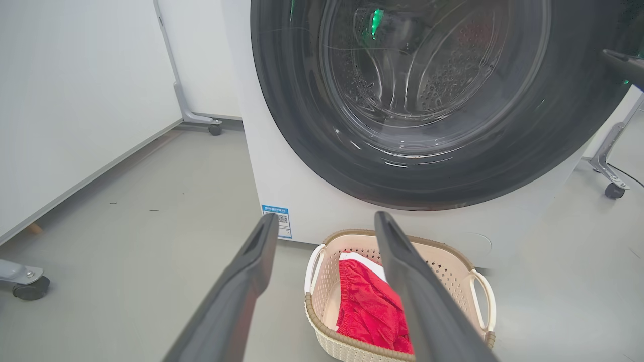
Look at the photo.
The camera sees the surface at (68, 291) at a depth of 47.1 cm.
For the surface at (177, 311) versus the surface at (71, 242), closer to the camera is the surface at (177, 311).
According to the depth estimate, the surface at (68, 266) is 51.5 cm from the camera.
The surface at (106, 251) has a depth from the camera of 55.4 cm.
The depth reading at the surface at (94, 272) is 51.0 cm.
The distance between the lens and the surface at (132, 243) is 58.0 cm.
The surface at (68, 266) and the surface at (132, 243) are 12.8 cm apart.
